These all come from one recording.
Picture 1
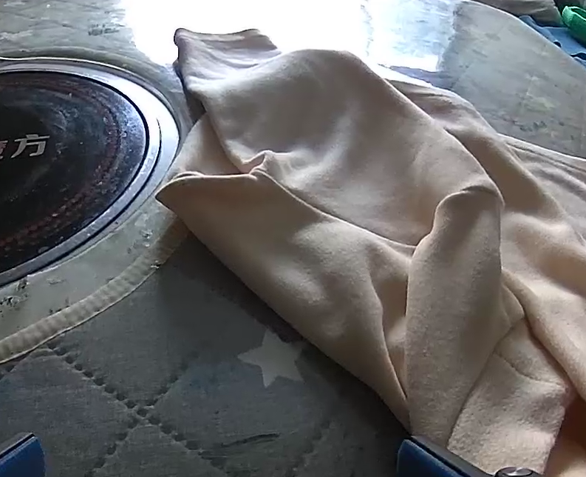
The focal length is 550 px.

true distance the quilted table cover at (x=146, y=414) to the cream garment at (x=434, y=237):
0.118 meters.
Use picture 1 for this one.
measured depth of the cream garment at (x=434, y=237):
0.202 meters.
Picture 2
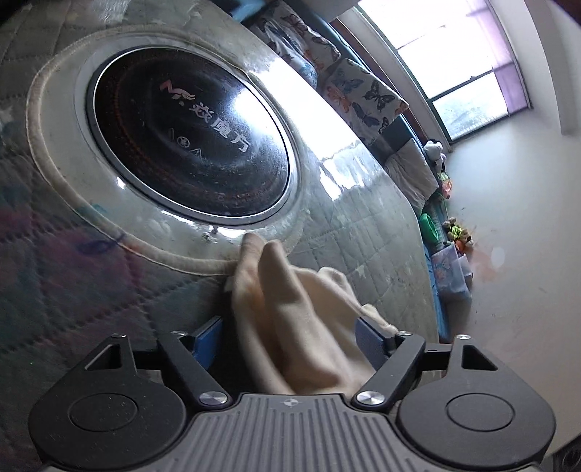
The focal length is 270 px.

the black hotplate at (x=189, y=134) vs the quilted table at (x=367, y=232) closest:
The black hotplate.
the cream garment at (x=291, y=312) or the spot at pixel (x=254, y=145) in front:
The cream garment at (x=291, y=312).
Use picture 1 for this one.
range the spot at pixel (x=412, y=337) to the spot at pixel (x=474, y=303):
0.025 meters.
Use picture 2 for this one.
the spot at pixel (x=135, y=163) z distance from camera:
0.154 meters.
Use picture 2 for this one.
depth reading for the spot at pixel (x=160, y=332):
0.133 meters.
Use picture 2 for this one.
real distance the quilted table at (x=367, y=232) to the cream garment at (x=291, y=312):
0.265 meters.
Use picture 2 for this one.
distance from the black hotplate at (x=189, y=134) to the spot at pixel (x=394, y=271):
0.353 meters.
